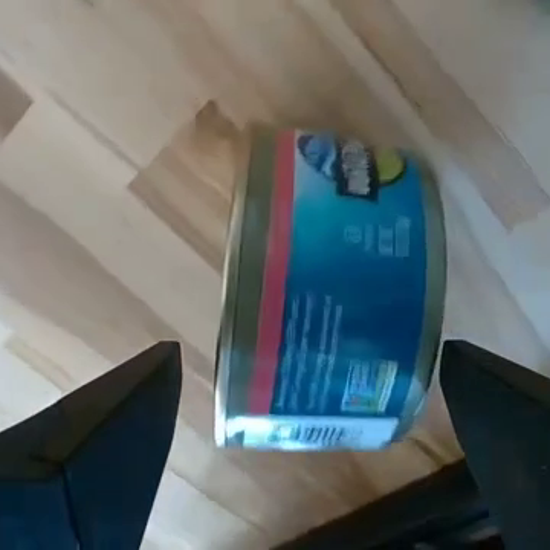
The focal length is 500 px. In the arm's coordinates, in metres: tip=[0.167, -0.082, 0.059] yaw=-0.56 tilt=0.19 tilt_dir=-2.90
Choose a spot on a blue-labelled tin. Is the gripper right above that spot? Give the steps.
Blue-labelled tin: at (333, 291)
Spot straight below the gripper: (318, 365)
Error right in the picture: about 0.003 m
Error up in the picture: about 0.020 m
Picture right, in the arm's axes = (cos(yaw), sin(yaw)) = (cos(-0.56), sin(-0.56)) = (0.847, -0.531)
Picture up, in the arm's axes = (-sin(yaw), cos(yaw)) = (0.531, 0.847)
Move = error right * picture right + error up * picture up = 0.003 * (0.847, -0.531) + 0.020 * (0.531, 0.847) = (0.013, 0.015) m
New position = tip + move = (0.167, -0.082) + (0.013, 0.015) = (0.180, -0.067) m
Distance to move = sqrt(0.013^2 + 0.015^2) = 0.01985 m
Lined up (within 0.02 m)? 0.01985 < 0.02, so yes
